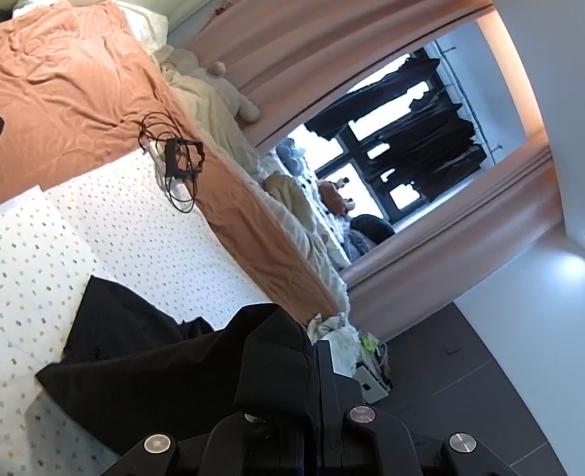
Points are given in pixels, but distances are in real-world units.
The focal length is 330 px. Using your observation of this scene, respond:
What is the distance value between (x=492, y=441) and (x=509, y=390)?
1.185 feet

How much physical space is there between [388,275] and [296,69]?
1440mm

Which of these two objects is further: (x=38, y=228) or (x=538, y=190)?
(x=538, y=190)

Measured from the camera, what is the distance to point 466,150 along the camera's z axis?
2303 millimetres

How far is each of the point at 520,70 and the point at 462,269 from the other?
1.59m

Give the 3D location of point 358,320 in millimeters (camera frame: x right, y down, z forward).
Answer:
(480, 597, 2291)

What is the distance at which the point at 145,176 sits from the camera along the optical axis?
843 millimetres

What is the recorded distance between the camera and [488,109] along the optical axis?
7.255ft

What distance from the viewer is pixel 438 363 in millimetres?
2034

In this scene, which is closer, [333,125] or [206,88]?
[206,88]

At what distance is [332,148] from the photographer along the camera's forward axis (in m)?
2.88

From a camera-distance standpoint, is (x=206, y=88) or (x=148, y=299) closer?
(x=148, y=299)

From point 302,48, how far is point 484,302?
7.278ft

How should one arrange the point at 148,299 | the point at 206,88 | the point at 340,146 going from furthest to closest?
1. the point at 340,146
2. the point at 206,88
3. the point at 148,299

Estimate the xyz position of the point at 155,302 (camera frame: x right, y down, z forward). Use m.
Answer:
(-0.278, 0.126, 0.609)

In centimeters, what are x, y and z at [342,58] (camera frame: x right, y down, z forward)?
(27.1, -102.7, 164.0)

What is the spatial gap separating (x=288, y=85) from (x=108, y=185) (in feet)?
4.42

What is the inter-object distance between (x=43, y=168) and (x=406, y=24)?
190.6 centimetres

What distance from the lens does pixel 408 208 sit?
3.14 m

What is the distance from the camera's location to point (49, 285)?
380 millimetres

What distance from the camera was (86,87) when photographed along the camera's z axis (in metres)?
0.65

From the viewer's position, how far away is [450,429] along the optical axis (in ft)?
5.18

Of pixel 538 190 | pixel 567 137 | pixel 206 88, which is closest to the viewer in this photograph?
pixel 206 88
